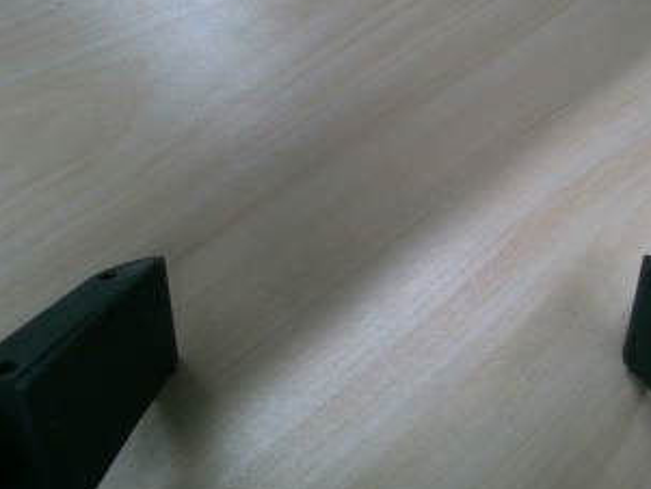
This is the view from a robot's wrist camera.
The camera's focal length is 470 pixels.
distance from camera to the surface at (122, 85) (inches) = 6
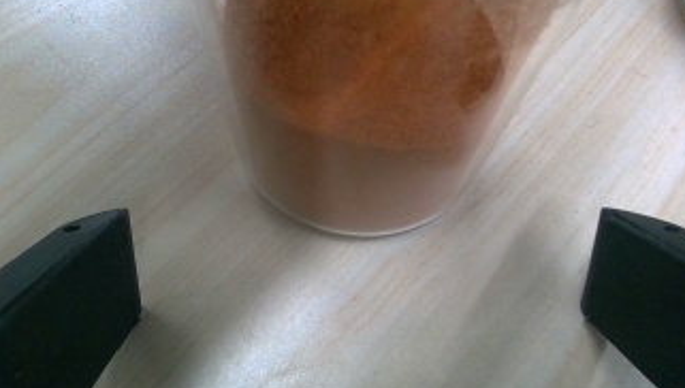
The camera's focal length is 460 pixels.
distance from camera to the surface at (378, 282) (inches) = 5
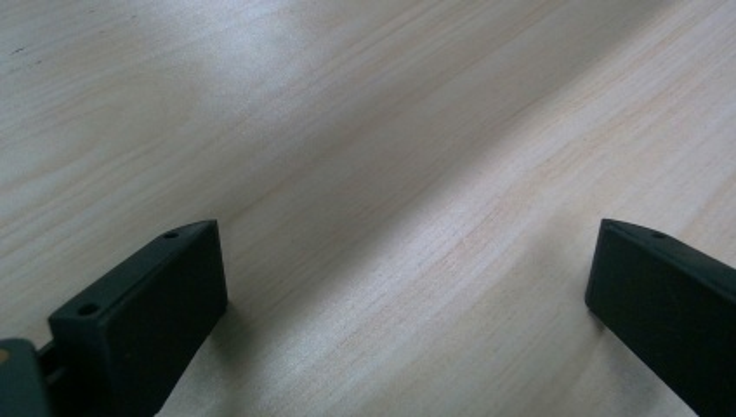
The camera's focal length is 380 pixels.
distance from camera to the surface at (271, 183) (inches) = 5
